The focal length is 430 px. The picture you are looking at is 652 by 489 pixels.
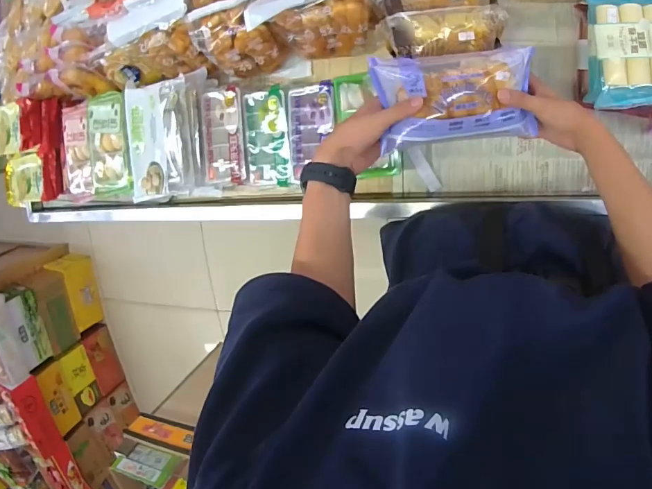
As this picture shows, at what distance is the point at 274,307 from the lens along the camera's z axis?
390 mm

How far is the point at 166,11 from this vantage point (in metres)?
0.569

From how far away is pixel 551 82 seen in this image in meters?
0.557

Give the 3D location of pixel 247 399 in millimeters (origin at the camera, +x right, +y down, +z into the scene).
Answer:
(-64, 113, 300)

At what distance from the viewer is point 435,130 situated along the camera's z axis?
461mm

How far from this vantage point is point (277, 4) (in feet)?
1.636

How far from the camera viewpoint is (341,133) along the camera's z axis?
0.486m

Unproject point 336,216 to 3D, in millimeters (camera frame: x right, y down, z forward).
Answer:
(11, -30, 470)

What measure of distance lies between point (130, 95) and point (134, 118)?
0.041 metres

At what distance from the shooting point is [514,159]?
0.618 metres

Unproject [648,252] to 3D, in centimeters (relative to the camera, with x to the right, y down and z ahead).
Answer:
(31.1, 1.3, 32.9)

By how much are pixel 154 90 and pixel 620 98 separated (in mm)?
714

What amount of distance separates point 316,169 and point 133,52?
16.82 inches

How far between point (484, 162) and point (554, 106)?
0.214 metres

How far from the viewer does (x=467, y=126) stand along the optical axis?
45.6 centimetres

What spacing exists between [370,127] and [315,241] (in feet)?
0.473

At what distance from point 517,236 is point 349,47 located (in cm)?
39.3

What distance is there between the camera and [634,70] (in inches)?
16.55
